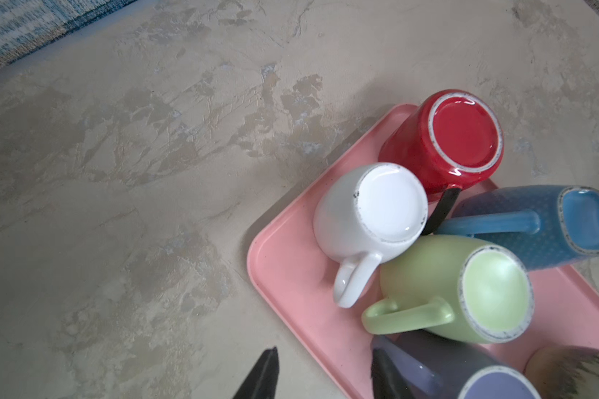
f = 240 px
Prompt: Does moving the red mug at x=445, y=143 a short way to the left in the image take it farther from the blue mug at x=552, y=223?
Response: yes

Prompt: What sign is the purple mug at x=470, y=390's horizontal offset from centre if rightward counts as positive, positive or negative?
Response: positive

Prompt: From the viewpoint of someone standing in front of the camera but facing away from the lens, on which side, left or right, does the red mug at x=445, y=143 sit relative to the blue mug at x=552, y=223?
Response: left

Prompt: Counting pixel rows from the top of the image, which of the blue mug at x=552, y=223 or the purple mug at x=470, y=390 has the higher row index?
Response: the purple mug

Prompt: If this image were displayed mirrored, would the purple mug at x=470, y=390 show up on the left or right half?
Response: left

